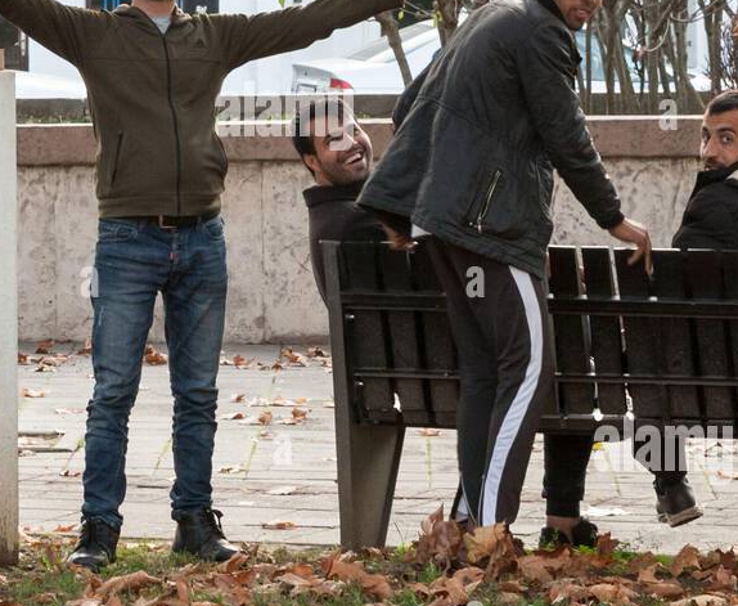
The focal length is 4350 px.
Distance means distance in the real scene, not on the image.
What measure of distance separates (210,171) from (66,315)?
11461mm

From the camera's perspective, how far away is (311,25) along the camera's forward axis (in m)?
13.3

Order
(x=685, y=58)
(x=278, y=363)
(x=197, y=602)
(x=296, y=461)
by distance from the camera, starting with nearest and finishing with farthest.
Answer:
(x=197, y=602)
(x=296, y=461)
(x=278, y=363)
(x=685, y=58)

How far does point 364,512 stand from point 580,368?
0.81 m

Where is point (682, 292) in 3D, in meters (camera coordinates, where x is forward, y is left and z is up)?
(12.65, -0.91, 0.03)

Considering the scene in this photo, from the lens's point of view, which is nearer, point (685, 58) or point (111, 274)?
point (111, 274)

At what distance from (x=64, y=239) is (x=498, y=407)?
1210 centimetres

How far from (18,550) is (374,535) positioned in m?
1.16

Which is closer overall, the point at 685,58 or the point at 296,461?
the point at 296,461

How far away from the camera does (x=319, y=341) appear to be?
24.0 m

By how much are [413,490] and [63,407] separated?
4181 millimetres

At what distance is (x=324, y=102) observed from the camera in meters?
13.9

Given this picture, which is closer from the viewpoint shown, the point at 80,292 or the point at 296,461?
the point at 296,461

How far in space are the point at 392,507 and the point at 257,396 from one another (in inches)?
232

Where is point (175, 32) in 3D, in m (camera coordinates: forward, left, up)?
(12.91, 0.58, 0.80)

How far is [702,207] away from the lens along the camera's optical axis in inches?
534

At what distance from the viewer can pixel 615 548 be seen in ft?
42.8

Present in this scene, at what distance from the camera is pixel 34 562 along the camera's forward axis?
12.6 meters

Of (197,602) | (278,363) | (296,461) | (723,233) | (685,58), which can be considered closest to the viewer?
(197,602)

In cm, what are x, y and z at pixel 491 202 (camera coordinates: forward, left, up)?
(1218, -34, 28)

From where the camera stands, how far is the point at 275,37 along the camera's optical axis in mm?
13245

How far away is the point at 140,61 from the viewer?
502 inches

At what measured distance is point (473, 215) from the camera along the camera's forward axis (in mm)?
12154
